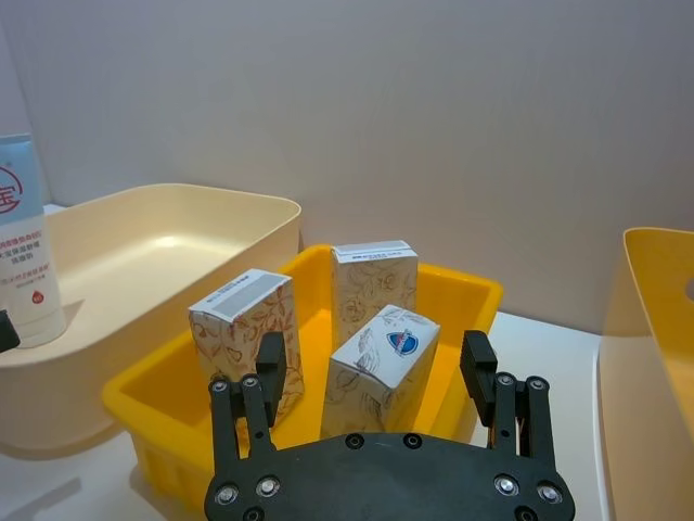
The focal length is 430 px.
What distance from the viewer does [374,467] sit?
114 millimetres

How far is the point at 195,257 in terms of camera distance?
544 millimetres

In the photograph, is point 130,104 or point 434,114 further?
point 130,104

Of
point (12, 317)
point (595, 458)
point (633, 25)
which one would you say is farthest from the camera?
point (12, 317)

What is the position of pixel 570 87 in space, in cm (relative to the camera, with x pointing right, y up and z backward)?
(18.2, 14.1, -34.5)

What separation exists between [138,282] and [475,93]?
0.41 m

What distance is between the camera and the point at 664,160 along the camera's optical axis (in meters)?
0.34

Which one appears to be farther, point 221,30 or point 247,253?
point 221,30

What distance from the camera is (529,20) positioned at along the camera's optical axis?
0.34 metres

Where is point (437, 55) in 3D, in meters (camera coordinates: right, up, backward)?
(0.080, 0.183, -0.380)

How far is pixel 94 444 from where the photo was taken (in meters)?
0.28

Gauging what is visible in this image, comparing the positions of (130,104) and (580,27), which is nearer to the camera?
(580,27)

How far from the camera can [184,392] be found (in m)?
0.28

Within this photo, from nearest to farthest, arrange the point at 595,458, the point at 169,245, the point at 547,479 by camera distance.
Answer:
the point at 547,479 → the point at 595,458 → the point at 169,245

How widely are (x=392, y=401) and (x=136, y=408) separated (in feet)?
0.43

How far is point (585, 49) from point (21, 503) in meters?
0.49

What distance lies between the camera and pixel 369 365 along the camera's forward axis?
0.20m

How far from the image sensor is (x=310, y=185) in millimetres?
495

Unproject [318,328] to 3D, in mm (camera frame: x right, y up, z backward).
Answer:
(-29, -64, -405)

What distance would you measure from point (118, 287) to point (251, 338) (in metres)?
0.30

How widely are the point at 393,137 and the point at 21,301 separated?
0.36 metres

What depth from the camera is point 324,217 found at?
0.50m

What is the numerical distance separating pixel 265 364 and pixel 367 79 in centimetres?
34.3
